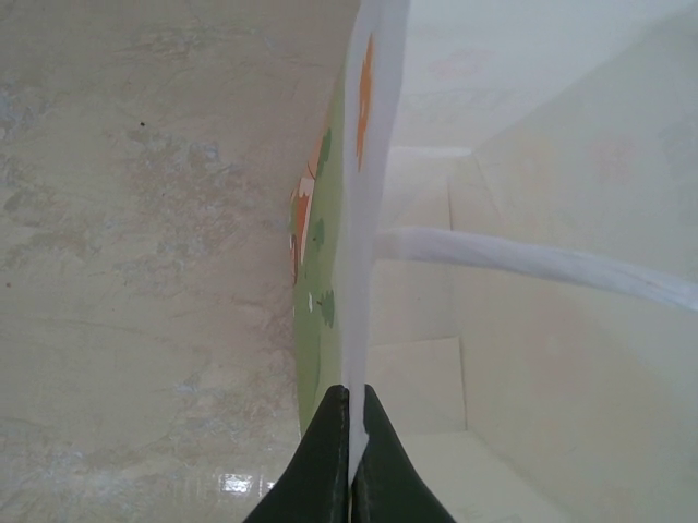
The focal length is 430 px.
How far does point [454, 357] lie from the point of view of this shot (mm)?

Estimated at 236 millimeters.

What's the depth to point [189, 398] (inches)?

12.7 inches.

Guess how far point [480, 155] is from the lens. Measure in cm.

It's about 23.4 centimeters away.

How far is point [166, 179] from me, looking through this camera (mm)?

I'd estimate 331 millimeters.

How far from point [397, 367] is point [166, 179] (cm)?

Looks like 22.9 centimeters.

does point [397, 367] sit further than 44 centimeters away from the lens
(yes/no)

No.

